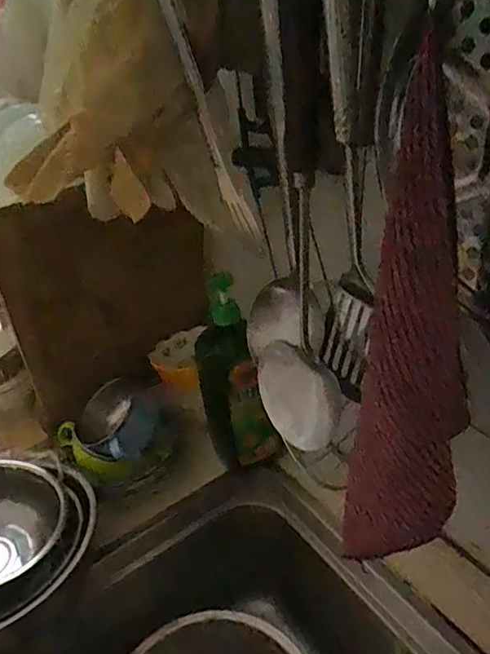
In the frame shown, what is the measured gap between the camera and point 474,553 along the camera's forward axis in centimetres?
56.0

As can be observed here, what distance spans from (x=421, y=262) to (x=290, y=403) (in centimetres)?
26.5

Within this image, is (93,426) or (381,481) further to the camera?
(93,426)

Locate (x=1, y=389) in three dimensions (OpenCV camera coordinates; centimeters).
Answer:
(-36.9, 9.5, 83.8)

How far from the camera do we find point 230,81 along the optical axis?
0.507 metres

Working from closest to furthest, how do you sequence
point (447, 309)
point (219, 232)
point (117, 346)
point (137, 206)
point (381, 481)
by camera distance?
point (447, 309) → point (381, 481) → point (137, 206) → point (219, 232) → point (117, 346)

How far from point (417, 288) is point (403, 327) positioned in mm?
28

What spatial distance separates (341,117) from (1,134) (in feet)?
2.353

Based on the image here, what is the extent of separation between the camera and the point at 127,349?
0.858 metres

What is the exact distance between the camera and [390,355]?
1.206ft

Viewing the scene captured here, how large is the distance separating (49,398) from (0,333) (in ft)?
0.412

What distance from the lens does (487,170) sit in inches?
14.15

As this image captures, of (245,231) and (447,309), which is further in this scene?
(245,231)

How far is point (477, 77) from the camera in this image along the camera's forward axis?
335 millimetres

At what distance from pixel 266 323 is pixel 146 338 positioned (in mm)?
378

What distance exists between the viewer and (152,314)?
82.2cm

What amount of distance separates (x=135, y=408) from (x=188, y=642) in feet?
1.055

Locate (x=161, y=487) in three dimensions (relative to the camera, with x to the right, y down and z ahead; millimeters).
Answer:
(-114, 216, 748)

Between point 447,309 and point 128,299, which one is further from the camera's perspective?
point 128,299

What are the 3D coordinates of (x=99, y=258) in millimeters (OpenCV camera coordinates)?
(-177, -84, 672)

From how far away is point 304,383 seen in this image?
0.557m

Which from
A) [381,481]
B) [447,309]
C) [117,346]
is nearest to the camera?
[447,309]

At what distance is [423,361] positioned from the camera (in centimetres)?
36.7
